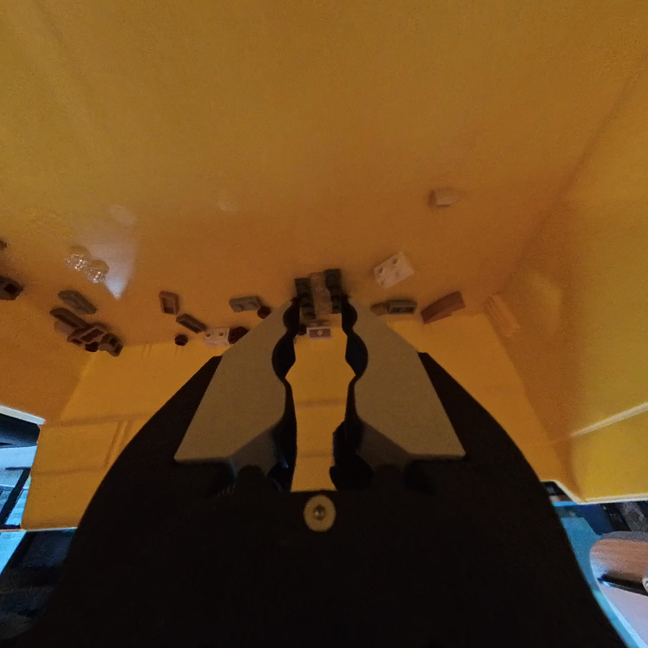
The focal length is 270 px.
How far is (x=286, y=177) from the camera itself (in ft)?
0.328

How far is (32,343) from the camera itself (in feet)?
0.499

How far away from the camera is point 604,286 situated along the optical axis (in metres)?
0.097

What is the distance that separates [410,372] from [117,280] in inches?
5.80

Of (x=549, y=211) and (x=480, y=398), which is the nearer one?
(x=549, y=211)

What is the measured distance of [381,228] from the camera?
0.392ft

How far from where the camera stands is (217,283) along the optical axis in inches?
5.61

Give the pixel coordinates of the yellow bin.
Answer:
[315,123]

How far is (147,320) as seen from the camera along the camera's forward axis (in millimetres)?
165

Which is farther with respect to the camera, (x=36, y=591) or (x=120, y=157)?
(x=36, y=591)

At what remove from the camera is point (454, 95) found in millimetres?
83

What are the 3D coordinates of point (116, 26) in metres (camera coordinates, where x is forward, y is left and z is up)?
(0.069, 0.052, 0.075)

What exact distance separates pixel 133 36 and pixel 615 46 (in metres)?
0.130

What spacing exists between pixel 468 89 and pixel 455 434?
9.9 cm

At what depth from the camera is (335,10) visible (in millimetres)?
68

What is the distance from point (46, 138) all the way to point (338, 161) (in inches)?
3.72

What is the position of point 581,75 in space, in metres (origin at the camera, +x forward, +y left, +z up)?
(0.080, -0.075, 0.073)

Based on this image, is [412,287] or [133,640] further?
[412,287]
